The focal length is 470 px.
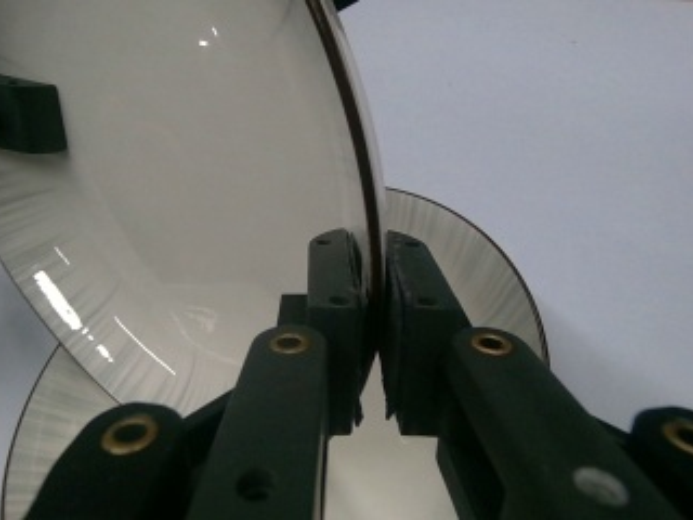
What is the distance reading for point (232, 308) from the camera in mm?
159

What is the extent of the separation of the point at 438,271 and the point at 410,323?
0.71 inches

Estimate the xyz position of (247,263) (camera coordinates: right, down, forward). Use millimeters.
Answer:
(-31, 1, 147)

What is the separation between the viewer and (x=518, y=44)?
346mm

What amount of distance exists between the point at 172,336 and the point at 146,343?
0.012 metres

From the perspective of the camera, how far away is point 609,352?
0.169m

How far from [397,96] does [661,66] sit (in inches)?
6.24

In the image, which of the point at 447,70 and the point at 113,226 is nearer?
the point at 113,226

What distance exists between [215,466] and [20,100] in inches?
5.90

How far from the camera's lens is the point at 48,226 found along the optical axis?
0.178m

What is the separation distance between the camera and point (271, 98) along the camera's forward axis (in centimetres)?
11.4

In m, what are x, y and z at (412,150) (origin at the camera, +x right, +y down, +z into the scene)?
(0.039, -0.066, 0.284)

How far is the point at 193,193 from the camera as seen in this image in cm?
15.0

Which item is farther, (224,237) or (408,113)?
(408,113)

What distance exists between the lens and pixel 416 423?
0.080 m

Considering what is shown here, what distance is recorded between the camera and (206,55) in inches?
4.67

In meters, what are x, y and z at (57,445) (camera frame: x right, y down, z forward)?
(-0.101, 0.065, 0.159)

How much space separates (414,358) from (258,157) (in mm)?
73

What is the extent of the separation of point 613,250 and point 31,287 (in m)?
0.236

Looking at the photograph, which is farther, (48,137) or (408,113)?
(408,113)

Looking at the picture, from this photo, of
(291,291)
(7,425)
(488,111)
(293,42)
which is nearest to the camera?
(293,42)

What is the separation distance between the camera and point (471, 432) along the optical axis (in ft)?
0.218

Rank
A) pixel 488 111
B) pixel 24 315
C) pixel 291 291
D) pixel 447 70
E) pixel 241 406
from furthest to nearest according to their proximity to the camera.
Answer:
pixel 447 70 → pixel 488 111 → pixel 24 315 → pixel 291 291 → pixel 241 406
